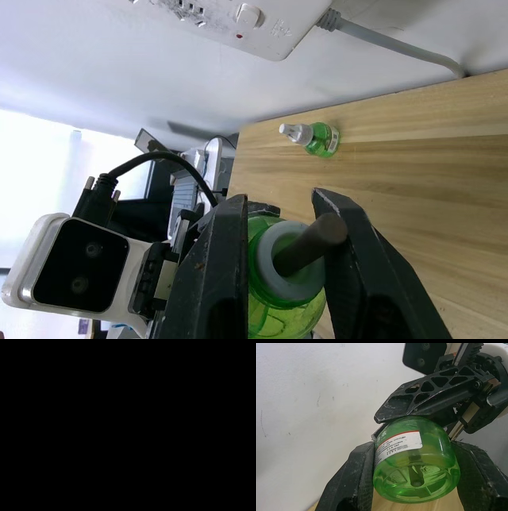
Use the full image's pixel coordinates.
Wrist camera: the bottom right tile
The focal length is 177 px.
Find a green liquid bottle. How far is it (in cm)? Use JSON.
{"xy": [414, 460], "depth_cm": 7.4}
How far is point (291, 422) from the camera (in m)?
0.225
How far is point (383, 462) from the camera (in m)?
0.077
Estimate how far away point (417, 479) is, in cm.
8.3
